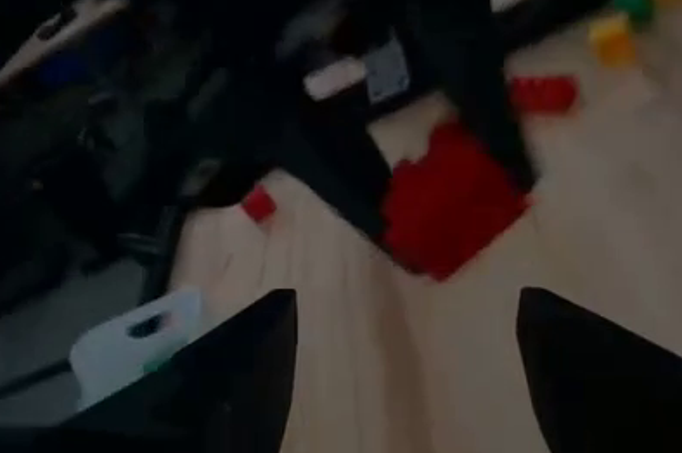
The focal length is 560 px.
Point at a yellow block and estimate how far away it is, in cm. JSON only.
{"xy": [610, 31], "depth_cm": 50.8}
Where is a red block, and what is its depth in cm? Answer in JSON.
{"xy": [263, 206], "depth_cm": 62.6}
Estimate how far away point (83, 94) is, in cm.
335.0
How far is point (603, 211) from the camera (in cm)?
41.7
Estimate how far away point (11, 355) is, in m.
2.450
